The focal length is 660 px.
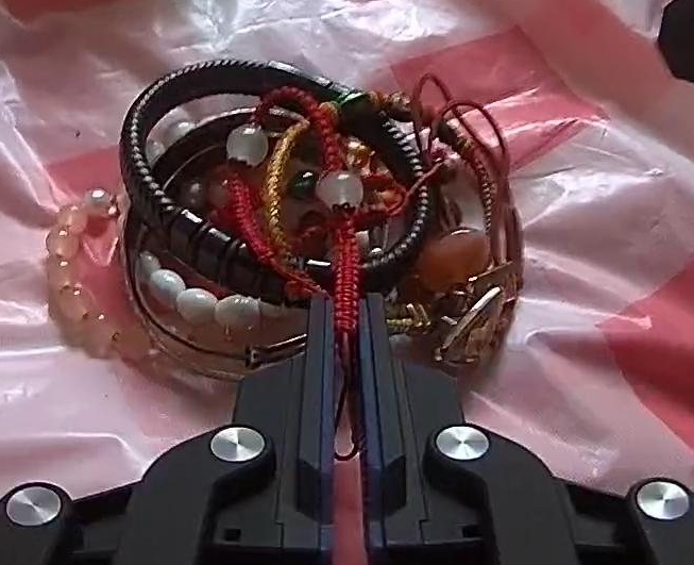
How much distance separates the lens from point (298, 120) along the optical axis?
157 millimetres

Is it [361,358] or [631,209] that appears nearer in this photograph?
[361,358]

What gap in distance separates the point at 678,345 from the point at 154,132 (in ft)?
0.485

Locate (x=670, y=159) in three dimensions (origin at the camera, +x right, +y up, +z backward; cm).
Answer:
(10.3, 3.5, -18.9)

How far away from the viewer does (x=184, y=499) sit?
0.071 metres

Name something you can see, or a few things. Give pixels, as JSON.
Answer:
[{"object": "red braided cord", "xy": [343, 270]}, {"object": "black ridged bangle", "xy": [222, 238]}]

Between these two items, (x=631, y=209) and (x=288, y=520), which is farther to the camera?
(x=631, y=209)

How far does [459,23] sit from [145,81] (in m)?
0.113

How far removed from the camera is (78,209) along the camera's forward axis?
0.158 metres

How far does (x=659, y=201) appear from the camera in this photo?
179 millimetres

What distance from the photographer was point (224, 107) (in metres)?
0.180

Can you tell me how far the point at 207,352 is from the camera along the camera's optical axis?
14.4 centimetres

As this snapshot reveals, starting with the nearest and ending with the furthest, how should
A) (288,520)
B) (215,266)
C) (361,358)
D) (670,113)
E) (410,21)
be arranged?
(288,520) → (361,358) → (215,266) → (670,113) → (410,21)

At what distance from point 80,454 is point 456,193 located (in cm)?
12.2

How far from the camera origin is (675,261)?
172 millimetres

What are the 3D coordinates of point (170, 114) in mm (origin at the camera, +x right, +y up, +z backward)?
(-48, 44, -169)

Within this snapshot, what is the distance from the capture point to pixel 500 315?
0.507 feet

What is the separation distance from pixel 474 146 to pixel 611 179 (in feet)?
0.143
